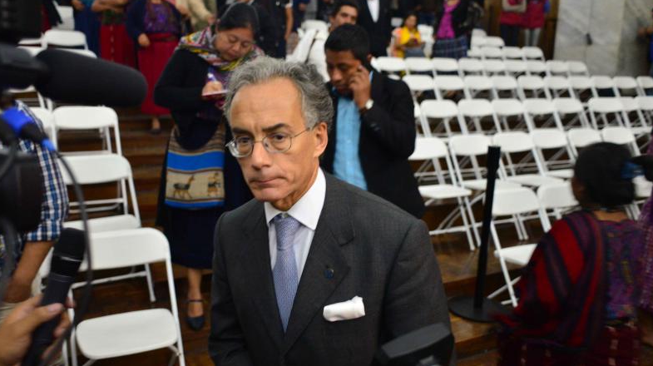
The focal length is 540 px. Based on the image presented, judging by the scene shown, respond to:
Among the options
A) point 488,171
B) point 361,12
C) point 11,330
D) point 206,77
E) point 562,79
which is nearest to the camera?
point 11,330

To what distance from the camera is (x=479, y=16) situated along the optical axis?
9.04 metres

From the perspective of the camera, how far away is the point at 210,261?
2.86 m

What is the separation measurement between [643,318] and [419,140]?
204 cm

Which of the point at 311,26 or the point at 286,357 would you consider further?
the point at 311,26

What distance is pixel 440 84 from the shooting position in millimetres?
6529

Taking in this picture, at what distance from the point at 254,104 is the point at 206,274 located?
232 cm

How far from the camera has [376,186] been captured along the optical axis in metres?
2.46

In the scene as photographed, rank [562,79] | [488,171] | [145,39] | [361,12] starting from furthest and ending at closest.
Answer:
[562,79] > [361,12] > [145,39] > [488,171]

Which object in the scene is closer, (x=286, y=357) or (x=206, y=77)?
(x=286, y=357)

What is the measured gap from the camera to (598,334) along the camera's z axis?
181 centimetres

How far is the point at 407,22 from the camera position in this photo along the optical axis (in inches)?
299

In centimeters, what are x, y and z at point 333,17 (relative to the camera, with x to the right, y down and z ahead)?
(5, -120, 397)

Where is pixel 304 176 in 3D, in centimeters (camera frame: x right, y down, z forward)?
(-5, -1, 130)

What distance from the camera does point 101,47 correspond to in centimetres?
553

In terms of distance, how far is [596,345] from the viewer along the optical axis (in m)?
1.83

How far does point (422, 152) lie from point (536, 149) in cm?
135

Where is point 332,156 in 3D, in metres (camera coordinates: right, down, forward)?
(0.03, -0.12, 2.54)

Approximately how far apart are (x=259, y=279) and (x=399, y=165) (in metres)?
1.32

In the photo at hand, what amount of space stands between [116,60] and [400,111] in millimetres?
3993

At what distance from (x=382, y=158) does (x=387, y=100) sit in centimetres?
27

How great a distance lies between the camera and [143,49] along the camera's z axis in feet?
16.3

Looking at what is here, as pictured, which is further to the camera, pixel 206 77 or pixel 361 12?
pixel 361 12
